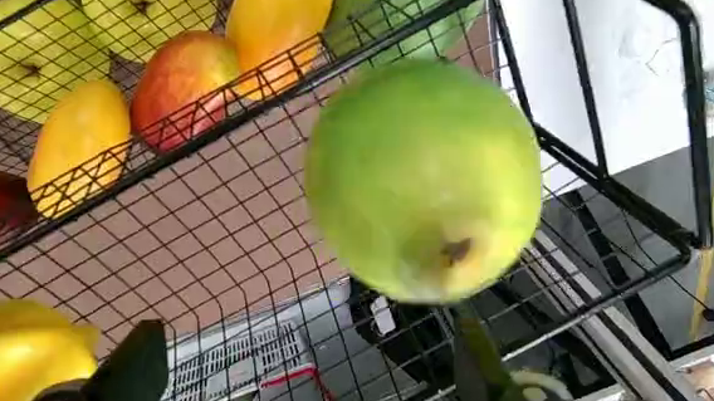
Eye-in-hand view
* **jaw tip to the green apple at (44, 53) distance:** 13.9 in.
